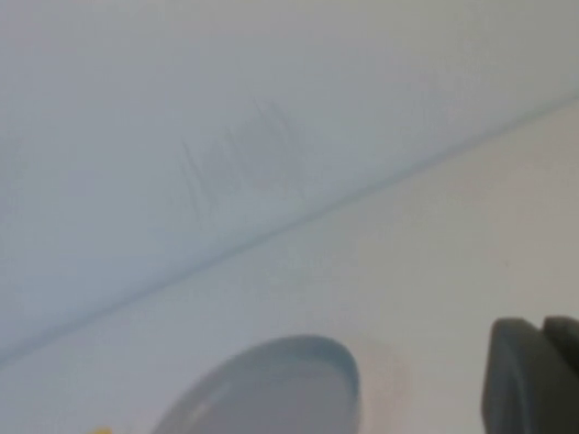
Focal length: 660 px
Point 429,8 is more remote from the camera than point 453,326 by 21 cm.
The direct distance between point 508,19 and the grey plate seen at 255,419 works out to 49 cm.
The z-distance from the camera to point 508,19 is 71 cm.
Point 192,102 has a depth from the camera of 72 cm.
The distance from the camera to the grey plate seen at 255,419 is 50 cm.
